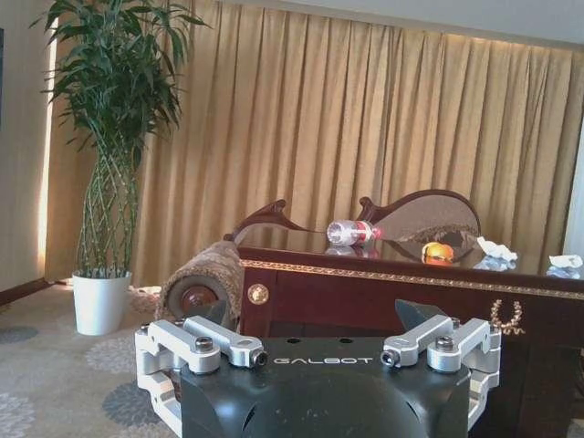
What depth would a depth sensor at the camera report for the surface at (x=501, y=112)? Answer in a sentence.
It's 2.90 meters away.
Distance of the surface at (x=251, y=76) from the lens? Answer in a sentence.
I'd estimate 2.76 meters.
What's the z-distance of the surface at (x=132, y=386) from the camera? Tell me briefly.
About 1.55 meters from the camera.
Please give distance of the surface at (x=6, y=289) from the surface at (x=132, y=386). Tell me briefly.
Around 1.53 meters, point to point.
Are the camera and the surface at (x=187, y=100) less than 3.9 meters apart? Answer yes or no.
yes
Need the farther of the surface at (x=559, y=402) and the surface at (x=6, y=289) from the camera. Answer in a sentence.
The surface at (x=6, y=289) is further away.
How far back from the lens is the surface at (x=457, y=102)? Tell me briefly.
Maybe 2.89 meters.
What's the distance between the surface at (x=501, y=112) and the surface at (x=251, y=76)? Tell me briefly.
2.04 meters
